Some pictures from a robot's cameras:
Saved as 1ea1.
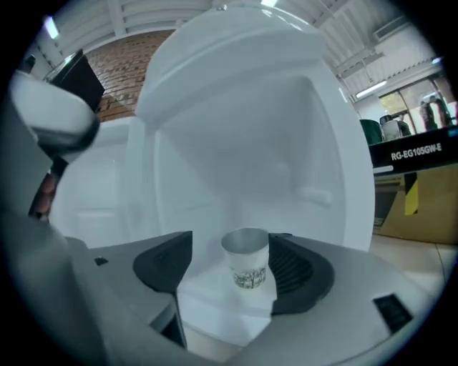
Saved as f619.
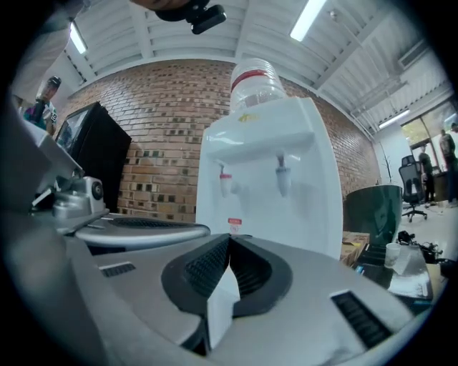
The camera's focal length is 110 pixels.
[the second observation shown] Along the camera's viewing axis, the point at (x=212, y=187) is 26.3 cm out.
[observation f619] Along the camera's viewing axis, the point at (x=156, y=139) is 65.7 cm out.
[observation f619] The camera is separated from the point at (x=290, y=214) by 17.5 cm.
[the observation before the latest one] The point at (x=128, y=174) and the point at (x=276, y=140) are 30.8 cm apart.
